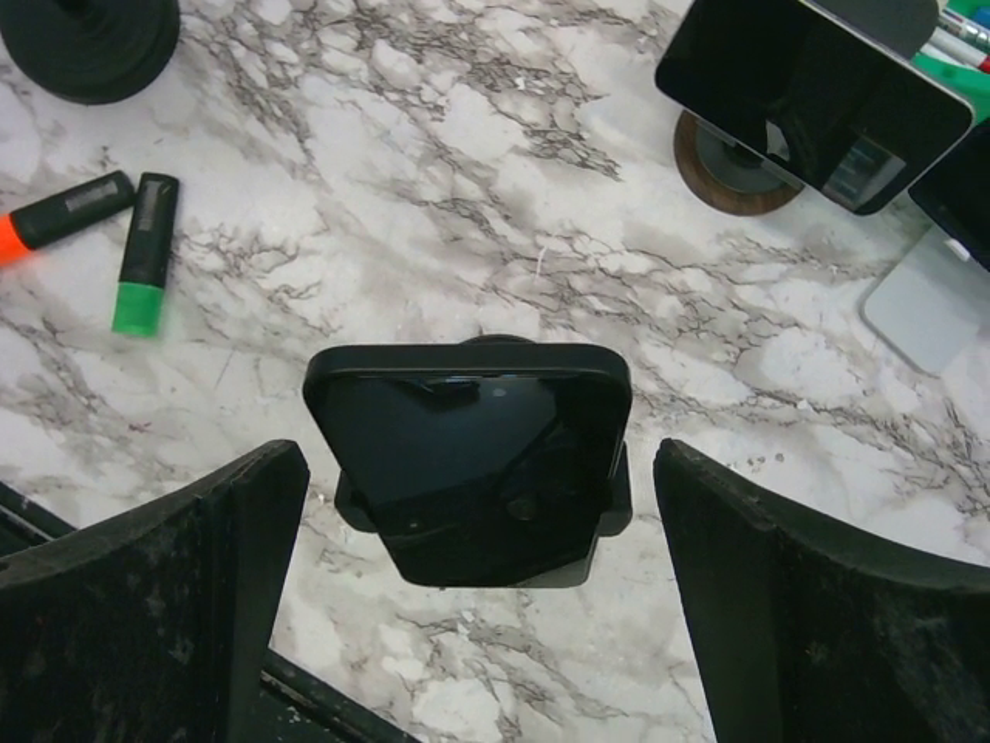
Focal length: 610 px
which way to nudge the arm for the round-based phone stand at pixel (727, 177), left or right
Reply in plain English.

Right, as far as I can tell.

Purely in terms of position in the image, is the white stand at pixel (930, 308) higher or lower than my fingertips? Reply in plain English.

In the image, the white stand at pixel (930, 308) appears higher than the fingertips.

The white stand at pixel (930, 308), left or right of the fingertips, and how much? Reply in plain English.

Estimate: 285 mm right.

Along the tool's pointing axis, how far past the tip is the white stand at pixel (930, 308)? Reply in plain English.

Approx. 200 mm.

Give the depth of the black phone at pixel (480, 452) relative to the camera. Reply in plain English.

Estimated at 145 mm.

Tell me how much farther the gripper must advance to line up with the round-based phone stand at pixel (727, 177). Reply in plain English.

Approximately 267 mm.

